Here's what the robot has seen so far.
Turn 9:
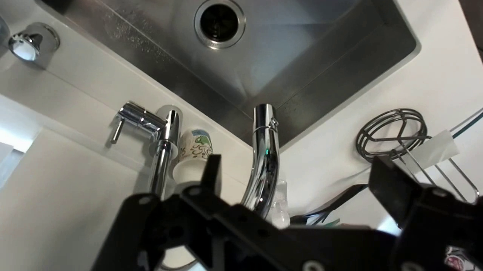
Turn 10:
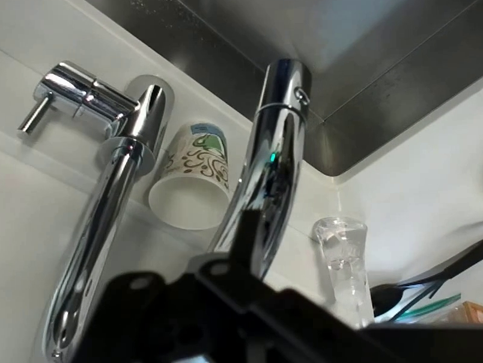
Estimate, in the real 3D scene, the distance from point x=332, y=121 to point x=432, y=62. 0.198 m
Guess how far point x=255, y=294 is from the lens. 0.101 m
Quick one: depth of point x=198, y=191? 0.490 m
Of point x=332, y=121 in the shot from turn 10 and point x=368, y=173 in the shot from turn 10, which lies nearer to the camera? point x=368, y=173 in the shot from turn 10
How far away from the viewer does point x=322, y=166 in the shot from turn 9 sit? 0.776 m
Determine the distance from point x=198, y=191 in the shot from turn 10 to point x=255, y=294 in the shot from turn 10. 0.392 m
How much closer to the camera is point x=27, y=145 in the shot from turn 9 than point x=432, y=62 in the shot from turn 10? 0.161 m
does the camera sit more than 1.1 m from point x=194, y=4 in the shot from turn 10 no
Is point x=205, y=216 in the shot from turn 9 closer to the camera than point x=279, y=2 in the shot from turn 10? yes
